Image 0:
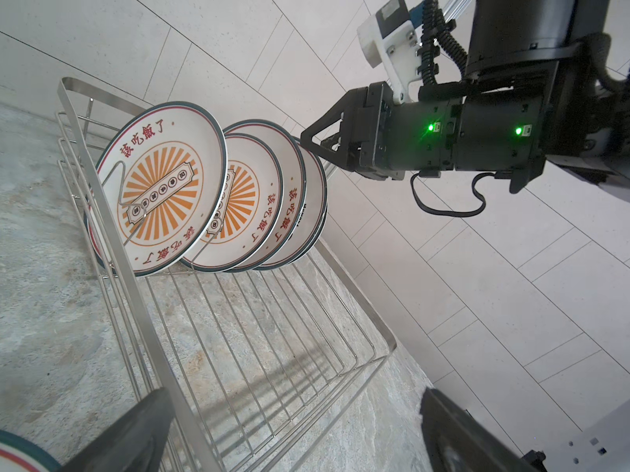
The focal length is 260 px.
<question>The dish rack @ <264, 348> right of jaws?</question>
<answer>No</answer>
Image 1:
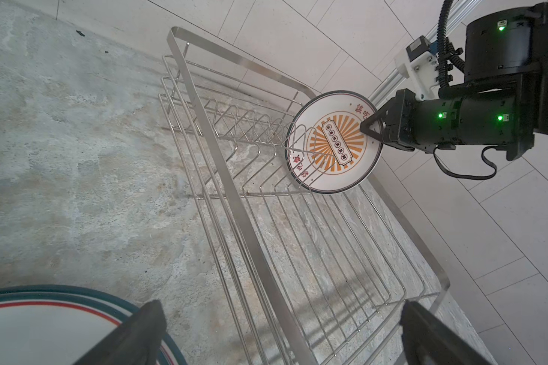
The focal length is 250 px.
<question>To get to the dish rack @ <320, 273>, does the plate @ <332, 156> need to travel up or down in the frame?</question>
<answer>Down</answer>
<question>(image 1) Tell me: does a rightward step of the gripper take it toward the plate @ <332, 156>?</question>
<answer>Yes</answer>
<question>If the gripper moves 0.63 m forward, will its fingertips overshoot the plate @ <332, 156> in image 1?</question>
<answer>Yes</answer>
